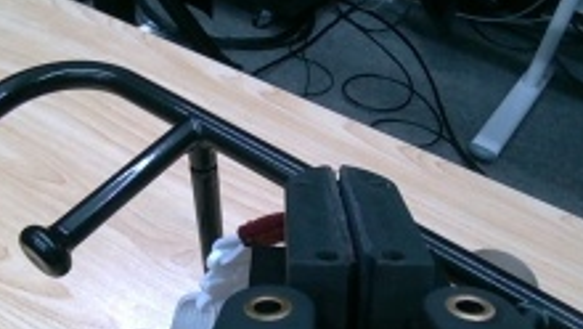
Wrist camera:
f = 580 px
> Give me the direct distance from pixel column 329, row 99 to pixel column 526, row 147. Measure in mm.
503 mm
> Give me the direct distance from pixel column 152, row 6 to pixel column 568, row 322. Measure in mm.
1561 mm
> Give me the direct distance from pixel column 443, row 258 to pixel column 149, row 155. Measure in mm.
73 mm
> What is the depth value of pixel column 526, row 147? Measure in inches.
56.1 in
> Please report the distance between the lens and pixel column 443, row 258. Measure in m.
0.101 m
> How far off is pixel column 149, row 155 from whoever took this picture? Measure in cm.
13.7 cm
